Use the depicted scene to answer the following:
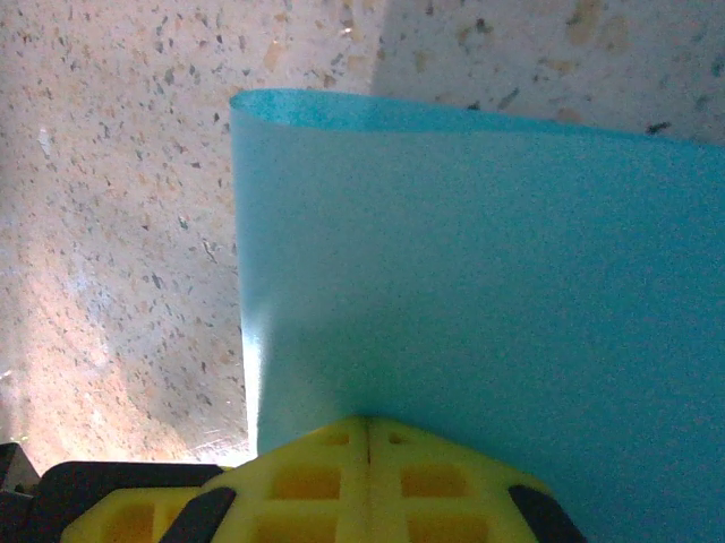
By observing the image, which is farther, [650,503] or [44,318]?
[44,318]

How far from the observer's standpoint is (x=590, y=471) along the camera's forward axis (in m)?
0.066

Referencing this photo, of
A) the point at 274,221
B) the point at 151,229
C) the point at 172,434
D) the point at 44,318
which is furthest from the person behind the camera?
the point at 44,318

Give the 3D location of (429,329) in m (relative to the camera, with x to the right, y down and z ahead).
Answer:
(0.011, 0.009, 0.074)

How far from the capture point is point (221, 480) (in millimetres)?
67

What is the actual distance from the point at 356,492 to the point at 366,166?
0.049m

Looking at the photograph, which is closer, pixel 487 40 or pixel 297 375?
pixel 487 40

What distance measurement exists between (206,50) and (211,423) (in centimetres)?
10.3

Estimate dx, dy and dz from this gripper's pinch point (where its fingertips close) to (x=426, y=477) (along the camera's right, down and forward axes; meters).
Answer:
(0.009, -0.002, -0.021)

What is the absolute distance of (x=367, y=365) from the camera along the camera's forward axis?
0.084 meters

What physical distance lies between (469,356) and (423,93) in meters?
0.042

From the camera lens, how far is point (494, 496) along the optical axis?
61 millimetres

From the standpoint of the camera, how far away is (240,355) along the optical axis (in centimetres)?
11.6

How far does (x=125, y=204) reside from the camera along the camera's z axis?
0.131m

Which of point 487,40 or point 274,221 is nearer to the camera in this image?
point 487,40

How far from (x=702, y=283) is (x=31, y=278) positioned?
9.58 inches

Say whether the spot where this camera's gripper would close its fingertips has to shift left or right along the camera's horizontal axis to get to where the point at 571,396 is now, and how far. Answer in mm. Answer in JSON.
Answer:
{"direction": "right", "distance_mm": 29}

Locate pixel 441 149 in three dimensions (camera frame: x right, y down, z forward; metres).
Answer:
(0.011, -0.018, 0.062)

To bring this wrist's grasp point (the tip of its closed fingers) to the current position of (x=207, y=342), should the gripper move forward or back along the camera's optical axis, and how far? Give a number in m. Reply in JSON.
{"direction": "forward", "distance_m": 0.031}

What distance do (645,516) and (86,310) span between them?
0.185m

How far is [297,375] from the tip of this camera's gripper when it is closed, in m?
0.021

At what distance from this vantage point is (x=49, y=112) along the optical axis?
145 mm

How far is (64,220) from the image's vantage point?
6.32 inches

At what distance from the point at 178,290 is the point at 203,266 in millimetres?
16

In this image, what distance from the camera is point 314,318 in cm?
8.8

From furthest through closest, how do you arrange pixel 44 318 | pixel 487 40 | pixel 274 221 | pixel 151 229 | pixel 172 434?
pixel 44 318 > pixel 172 434 > pixel 151 229 > pixel 274 221 > pixel 487 40

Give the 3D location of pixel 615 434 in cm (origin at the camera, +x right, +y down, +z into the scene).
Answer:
(3.6, 2.3, 6.2)
